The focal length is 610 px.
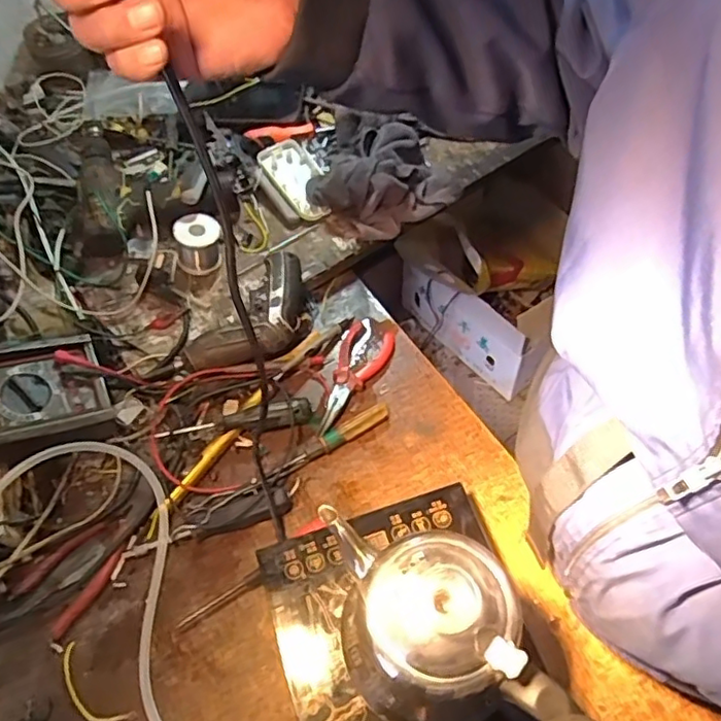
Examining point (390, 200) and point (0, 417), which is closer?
point (0, 417)

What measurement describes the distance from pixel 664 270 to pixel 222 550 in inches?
18.75

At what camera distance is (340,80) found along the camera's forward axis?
0.369 meters

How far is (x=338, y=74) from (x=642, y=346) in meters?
0.230

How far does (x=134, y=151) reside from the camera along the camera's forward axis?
0.877 meters

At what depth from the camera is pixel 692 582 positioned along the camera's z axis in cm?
37.9

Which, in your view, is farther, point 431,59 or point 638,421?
point 431,59

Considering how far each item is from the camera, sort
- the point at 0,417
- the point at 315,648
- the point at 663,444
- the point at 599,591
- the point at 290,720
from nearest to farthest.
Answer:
the point at 663,444 → the point at 599,591 → the point at 290,720 → the point at 0,417 → the point at 315,648

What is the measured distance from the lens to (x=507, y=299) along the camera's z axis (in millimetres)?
1562

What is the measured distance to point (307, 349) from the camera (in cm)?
70.2

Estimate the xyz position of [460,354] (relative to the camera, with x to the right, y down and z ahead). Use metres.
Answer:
(0.263, -0.014, 1.616)

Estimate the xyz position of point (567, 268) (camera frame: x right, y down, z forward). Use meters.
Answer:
(0.122, -0.054, 0.364)

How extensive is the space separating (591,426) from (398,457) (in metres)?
0.254

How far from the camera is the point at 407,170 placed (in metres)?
0.784

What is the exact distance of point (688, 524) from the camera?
30.1cm

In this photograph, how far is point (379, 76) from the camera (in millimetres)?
364

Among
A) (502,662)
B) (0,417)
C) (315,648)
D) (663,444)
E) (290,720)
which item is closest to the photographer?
(663,444)

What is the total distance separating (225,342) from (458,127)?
34.8cm

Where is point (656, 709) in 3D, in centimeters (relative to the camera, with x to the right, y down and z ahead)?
(25.0, 29.5, 51.8)

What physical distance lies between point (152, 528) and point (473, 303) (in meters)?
0.953

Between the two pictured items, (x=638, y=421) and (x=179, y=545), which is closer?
(x=638, y=421)

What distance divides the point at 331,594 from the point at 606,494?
250mm

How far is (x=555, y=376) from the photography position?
0.501 metres
